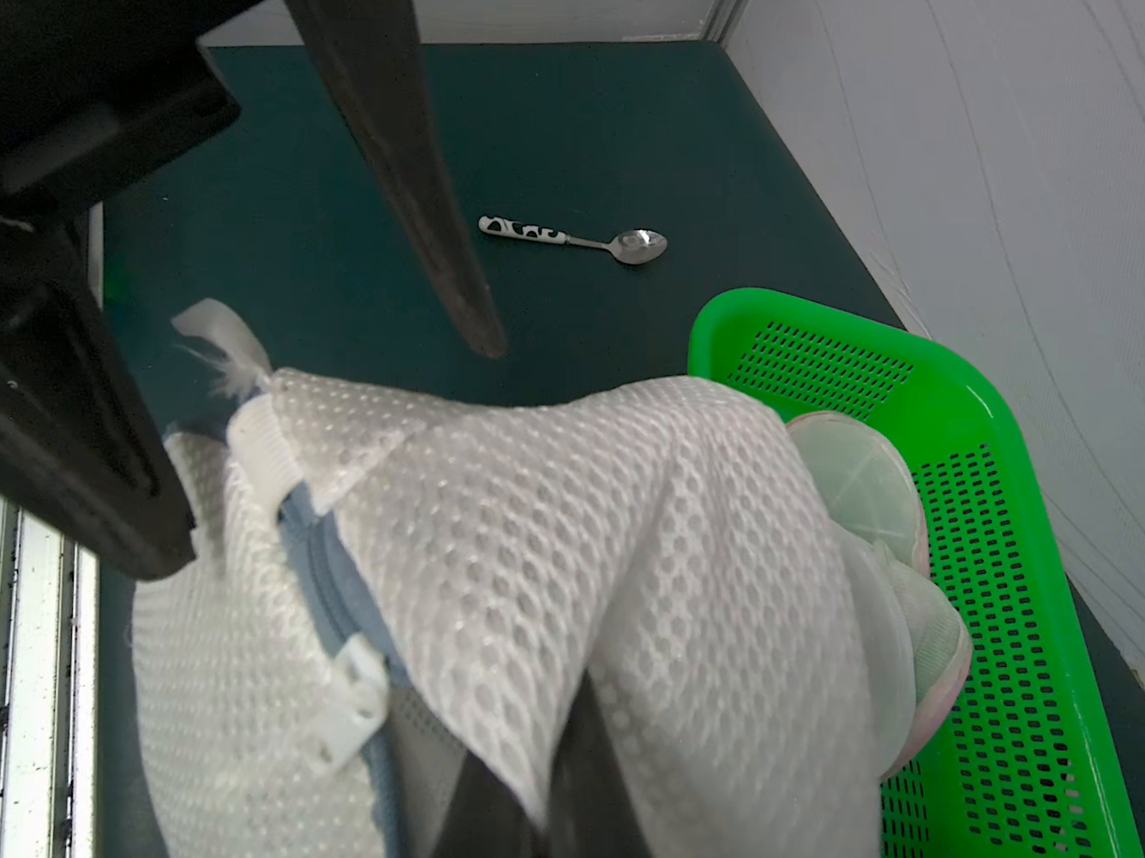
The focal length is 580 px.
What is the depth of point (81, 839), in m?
0.296
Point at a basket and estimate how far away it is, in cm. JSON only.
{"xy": [1004, 807], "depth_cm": 37.3}
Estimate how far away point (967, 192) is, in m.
0.552
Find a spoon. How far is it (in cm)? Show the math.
Pixel: (639, 244)
Edge pixels: (486, 234), (665, 249)
Size in pixels = √((665 − 486)² + (249 − 234)²) = 180 px
Real size ≈ 18.0 cm
Distance from the camera = focal length × real size / size in pixels = 580 × 18.0 / 180 = 58.0 cm
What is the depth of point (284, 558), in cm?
10.3
